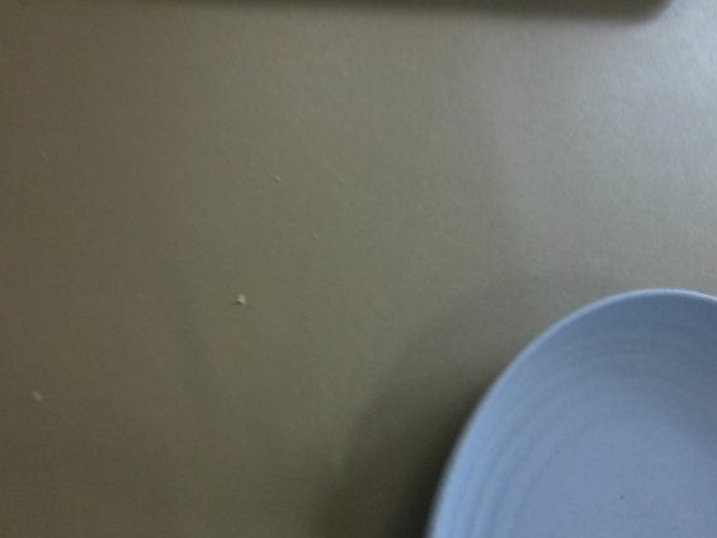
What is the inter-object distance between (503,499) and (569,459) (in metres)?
0.032

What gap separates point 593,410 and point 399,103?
13.6 cm

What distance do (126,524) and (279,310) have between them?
0.076 meters

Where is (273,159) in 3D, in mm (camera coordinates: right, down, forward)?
(-29, -38, 203)

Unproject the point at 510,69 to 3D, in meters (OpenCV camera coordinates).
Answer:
(0.063, -0.082, 0.245)

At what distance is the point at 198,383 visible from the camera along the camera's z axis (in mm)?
178

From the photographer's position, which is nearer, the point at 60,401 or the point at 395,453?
the point at 60,401

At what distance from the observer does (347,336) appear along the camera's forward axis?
0.198 m

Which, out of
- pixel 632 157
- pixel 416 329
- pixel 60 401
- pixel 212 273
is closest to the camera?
pixel 60 401

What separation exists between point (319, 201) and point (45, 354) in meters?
0.097

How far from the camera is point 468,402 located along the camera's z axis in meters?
0.209

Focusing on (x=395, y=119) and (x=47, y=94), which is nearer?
(x=47, y=94)

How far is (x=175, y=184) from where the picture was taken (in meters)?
0.190

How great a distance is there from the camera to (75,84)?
187 millimetres

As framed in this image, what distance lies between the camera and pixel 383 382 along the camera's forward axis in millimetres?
199

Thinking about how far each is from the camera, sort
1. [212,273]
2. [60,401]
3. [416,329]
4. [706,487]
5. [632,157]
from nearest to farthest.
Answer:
[60,401] < [212,273] < [416,329] < [706,487] < [632,157]

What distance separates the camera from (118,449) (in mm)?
168

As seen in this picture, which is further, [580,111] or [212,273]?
[580,111]

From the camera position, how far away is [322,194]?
20.6 cm

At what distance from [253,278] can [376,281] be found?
43mm

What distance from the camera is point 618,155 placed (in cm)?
25.4

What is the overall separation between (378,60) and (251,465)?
151 mm

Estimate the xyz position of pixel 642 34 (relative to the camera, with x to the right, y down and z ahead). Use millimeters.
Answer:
(131, -108, 275)
